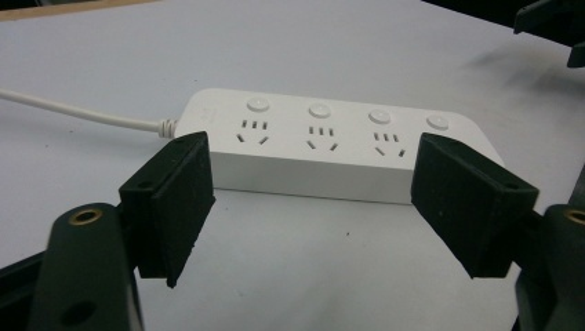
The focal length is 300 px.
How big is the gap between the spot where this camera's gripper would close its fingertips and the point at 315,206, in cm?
7.8

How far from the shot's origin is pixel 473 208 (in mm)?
80

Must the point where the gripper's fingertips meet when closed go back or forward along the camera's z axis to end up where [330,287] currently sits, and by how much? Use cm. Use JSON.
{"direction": "forward", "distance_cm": 3.7}

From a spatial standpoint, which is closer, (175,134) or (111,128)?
(175,134)

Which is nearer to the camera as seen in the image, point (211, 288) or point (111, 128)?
point (211, 288)

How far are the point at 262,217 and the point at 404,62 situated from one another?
0.930 ft

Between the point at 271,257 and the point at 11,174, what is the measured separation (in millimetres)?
167

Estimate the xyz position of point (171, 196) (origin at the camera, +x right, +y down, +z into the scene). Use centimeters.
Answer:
(-3.1, 0.8, 7.7)

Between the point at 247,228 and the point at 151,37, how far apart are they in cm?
28.6

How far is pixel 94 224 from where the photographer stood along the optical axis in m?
0.067

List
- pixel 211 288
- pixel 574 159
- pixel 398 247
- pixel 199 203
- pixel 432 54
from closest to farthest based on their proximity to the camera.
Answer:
pixel 199 203, pixel 211 288, pixel 398 247, pixel 574 159, pixel 432 54

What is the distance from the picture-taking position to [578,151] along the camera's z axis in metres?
0.260

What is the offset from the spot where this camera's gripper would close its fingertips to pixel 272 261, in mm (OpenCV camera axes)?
(-20, 48, 45)

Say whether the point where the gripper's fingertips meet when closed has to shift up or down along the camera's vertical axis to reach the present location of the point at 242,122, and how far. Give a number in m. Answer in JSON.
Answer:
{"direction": "up", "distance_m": 0.030}

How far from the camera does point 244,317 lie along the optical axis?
13.5cm

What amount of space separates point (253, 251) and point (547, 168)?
240mm

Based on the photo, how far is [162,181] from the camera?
7.4 cm

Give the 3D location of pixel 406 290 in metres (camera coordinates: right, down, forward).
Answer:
(0.058, 0.063, 0.152)

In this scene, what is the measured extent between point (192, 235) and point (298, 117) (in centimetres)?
12.6

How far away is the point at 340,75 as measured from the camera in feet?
1.044

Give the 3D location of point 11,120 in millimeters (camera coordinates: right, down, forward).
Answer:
(-205, -33, 217)

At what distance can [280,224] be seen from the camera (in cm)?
17.4

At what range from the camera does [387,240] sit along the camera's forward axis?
6.80 inches

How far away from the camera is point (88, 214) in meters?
0.072

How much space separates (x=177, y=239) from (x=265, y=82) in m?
0.235

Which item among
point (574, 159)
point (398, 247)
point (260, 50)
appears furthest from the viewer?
point (260, 50)

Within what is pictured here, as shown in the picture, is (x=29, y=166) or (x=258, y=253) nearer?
(x=258, y=253)
